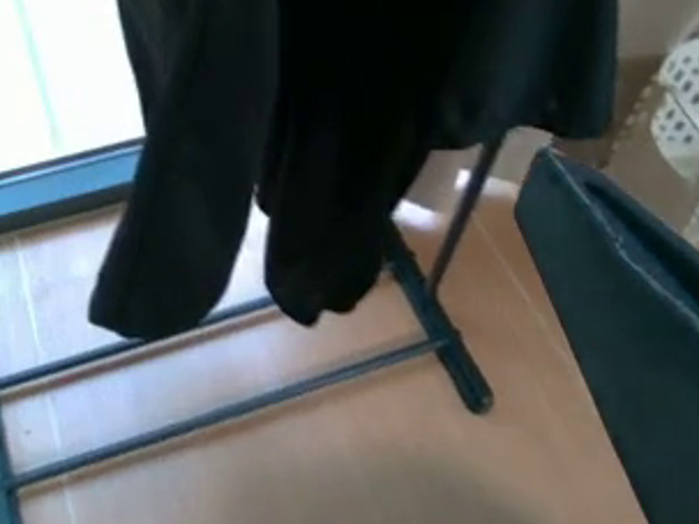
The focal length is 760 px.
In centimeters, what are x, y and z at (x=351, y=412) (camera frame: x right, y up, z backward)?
(-0.4, -23.9, -124.9)

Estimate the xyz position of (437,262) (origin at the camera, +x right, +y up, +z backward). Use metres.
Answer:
(0.131, 0.003, -1.256)

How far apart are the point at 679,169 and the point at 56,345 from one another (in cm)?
101.1

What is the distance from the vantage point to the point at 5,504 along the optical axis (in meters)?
1.067

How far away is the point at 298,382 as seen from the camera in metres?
1.251

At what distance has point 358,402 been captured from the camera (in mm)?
1258

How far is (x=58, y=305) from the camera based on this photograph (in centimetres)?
127.1

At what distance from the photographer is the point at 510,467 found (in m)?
1.237

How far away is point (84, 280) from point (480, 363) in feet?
2.295

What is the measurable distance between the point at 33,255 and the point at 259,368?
0.477 metres

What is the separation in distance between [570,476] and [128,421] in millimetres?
683

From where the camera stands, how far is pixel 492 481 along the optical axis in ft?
4.007

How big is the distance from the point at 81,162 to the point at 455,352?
762mm

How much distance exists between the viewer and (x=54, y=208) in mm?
1342

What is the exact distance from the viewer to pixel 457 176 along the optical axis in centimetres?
136.8

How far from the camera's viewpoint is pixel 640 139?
1.278m

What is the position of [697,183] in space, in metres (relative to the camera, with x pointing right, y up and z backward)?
(0.482, 0.116, -1.178)
